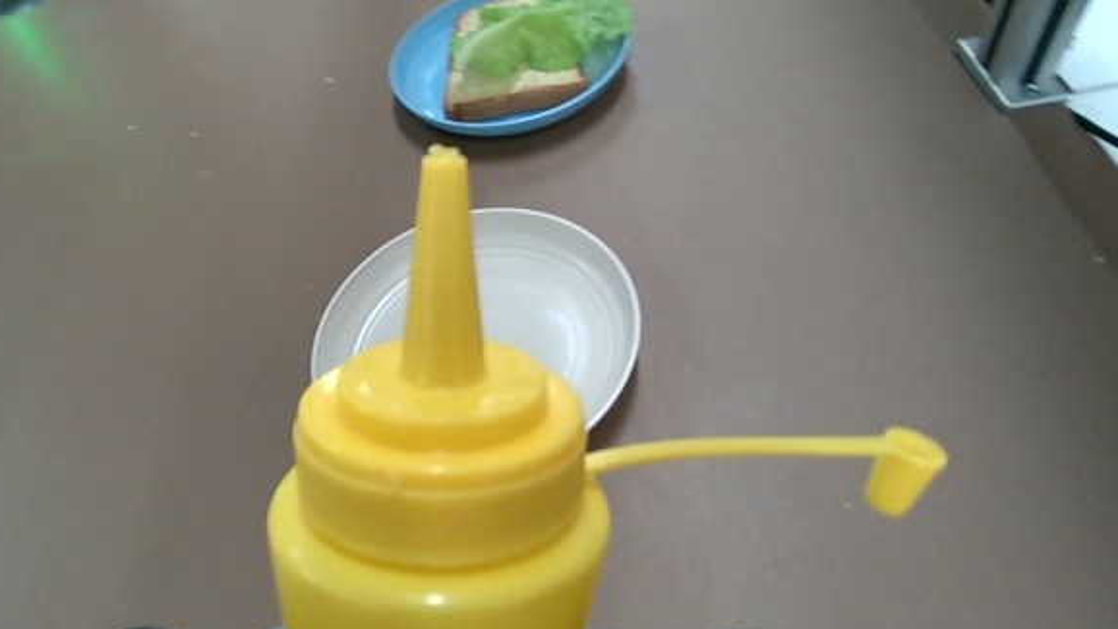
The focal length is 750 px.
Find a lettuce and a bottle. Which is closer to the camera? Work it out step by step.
Lettuce: at (552, 33), depth ≈ 58.3 cm
Bottle: at (441, 517), depth ≈ 8.5 cm
Depths: 8.5 < 58.3
Answer: bottle
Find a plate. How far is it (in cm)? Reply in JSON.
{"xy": [558, 291], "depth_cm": 47.4}
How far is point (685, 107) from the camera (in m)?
0.56
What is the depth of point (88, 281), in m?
0.57
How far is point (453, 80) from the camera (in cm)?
59.3
